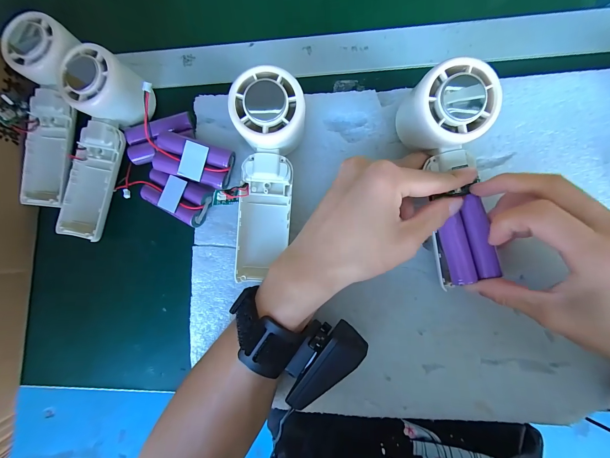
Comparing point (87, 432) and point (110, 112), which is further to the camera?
point (87, 432)

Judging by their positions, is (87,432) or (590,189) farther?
(87,432)

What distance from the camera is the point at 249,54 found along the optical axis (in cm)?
27.2

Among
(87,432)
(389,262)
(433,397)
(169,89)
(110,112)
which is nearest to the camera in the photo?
(389,262)

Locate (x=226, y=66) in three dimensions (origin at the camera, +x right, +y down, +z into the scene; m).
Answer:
(-0.080, -0.165, 0.275)

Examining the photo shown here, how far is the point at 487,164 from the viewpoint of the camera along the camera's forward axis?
234 millimetres

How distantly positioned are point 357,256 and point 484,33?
0.244 meters

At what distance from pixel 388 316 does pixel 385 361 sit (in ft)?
0.118

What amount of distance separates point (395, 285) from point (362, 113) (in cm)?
15.6

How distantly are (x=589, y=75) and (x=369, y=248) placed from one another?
0.820 feet

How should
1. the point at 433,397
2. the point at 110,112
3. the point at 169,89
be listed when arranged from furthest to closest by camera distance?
the point at 169,89 > the point at 110,112 > the point at 433,397

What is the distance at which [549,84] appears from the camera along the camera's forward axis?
23.0cm

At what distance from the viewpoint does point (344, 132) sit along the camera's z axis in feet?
0.815

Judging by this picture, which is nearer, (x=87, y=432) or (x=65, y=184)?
(x=65, y=184)

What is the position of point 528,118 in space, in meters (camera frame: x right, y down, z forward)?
(0.190, -0.093, 0.230)

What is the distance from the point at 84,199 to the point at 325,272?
0.822 ft

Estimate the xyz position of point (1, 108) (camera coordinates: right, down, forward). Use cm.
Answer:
(-26.5, -10.5, 23.7)

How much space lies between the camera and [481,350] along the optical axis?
21.8 cm

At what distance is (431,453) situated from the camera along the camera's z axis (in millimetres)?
264

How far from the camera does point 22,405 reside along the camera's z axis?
933 millimetres

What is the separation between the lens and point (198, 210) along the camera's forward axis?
0.784 ft

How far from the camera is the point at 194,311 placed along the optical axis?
9.73 inches

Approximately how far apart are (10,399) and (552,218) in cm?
46.1
